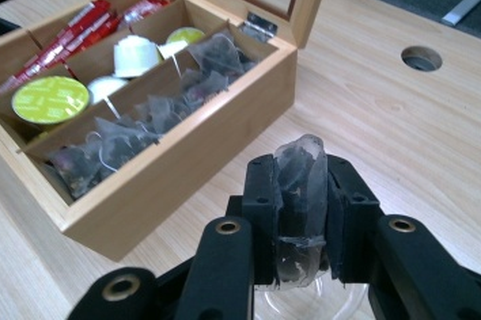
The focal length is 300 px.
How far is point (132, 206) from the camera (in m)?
0.215
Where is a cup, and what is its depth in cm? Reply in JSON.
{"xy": [136, 57], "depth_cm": 27.4}
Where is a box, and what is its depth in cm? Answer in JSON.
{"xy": [109, 220], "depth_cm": 20.3}
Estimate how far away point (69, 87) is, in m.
0.255
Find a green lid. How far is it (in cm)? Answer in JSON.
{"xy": [50, 99], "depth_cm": 24.3}
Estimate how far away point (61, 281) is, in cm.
23.2
